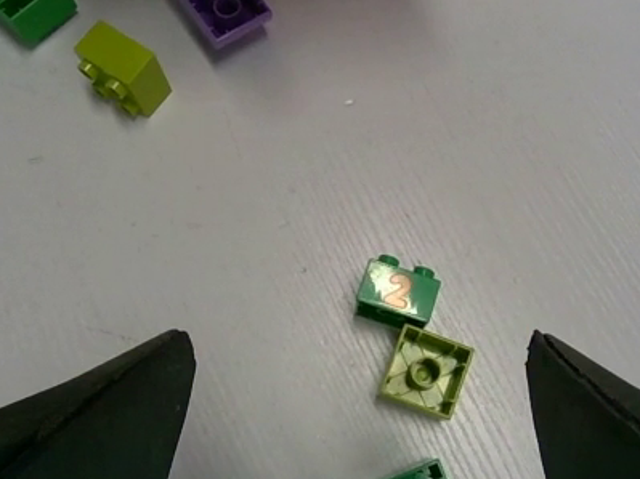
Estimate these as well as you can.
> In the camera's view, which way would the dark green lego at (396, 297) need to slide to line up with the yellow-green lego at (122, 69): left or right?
left
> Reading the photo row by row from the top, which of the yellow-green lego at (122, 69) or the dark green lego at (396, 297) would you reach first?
the yellow-green lego
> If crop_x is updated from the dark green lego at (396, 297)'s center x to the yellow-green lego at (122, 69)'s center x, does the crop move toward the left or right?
left
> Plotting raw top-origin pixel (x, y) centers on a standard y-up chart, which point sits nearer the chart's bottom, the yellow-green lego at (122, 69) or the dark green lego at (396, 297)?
the yellow-green lego
